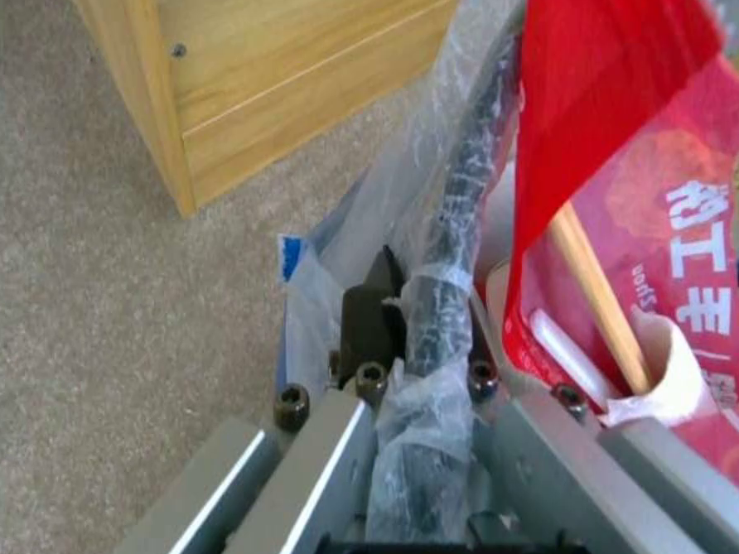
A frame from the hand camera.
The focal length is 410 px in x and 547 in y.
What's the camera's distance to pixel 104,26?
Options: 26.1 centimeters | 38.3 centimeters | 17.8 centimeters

38.3 centimeters

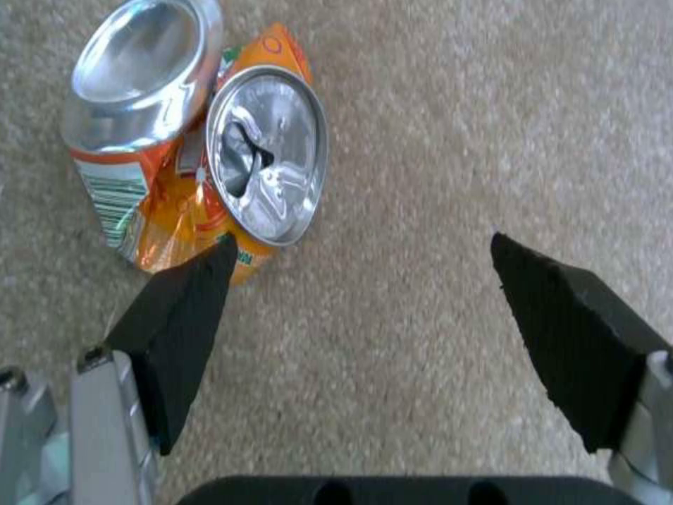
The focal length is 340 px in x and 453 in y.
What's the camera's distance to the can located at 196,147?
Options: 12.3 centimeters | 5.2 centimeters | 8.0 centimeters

12.3 centimeters

